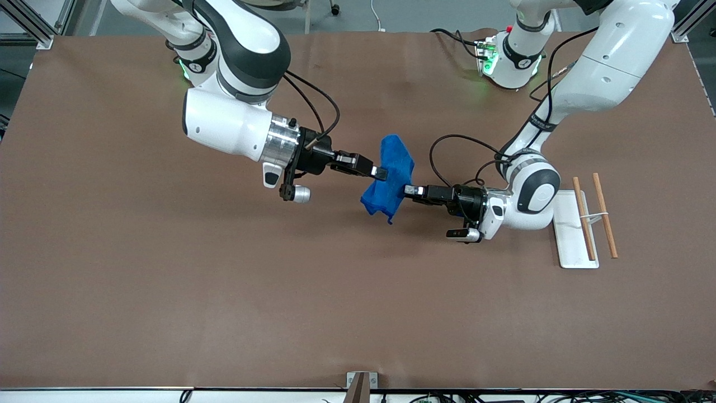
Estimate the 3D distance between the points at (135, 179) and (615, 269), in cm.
150.2
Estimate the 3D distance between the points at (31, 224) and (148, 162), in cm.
38.9
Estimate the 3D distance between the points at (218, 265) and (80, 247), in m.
0.43
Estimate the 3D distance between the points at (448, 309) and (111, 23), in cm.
293.9
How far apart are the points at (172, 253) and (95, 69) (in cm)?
79.7
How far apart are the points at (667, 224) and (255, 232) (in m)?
1.25
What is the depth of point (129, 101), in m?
1.30
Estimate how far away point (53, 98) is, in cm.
130.4
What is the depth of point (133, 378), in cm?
98.1
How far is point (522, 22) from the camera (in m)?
1.06
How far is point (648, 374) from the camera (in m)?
0.95
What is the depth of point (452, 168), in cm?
117.6
